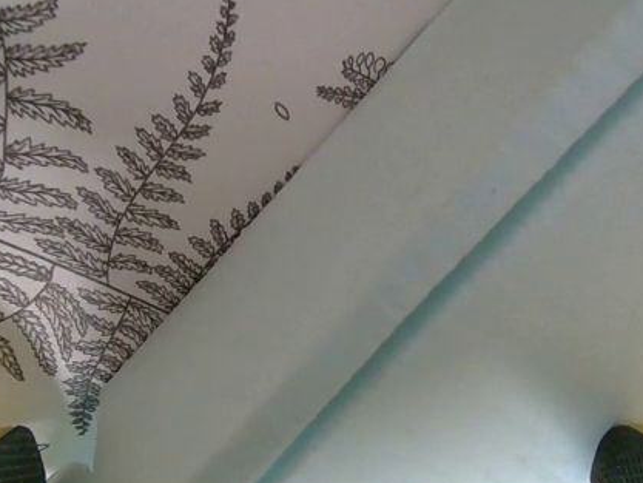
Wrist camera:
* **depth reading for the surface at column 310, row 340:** 7 cm.
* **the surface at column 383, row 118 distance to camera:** 9 cm.
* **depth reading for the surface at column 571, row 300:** 8 cm.
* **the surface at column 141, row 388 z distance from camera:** 9 cm.
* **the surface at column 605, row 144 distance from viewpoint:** 7 cm.
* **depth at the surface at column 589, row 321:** 8 cm.
